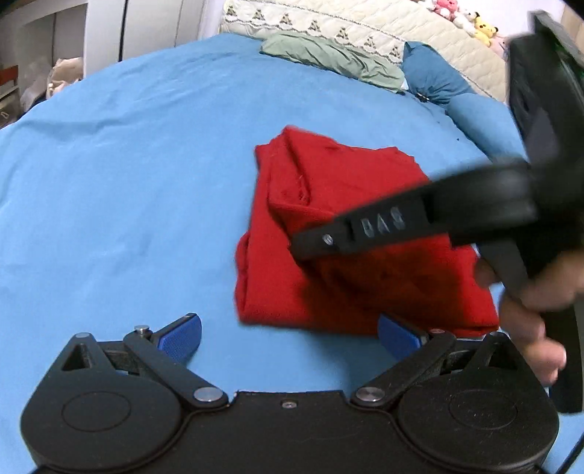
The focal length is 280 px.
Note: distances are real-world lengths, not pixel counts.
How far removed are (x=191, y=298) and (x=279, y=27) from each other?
1.507m

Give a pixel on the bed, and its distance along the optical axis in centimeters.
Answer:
(127,181), 22.4 centimeters

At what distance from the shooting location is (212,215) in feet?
0.732

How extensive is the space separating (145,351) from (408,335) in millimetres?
102

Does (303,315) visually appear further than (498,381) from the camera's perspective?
Yes

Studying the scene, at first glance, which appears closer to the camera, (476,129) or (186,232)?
(186,232)

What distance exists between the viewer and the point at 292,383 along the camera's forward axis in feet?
0.474

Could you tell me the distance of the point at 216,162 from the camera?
0.280 meters

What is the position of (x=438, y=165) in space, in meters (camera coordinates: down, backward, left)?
(-0.150, -0.496, -0.300)

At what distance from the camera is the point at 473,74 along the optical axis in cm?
117.8

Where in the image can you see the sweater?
(365, 284)

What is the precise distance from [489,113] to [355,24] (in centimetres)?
83.6

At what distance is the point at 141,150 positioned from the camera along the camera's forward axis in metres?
0.265

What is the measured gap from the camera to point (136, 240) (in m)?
0.183

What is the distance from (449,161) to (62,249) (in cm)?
69.8

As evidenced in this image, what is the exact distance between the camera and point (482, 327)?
0.166m

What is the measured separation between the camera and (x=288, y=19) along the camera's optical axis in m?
1.110

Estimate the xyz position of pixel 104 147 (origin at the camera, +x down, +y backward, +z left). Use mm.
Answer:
(-107, -252, 216)
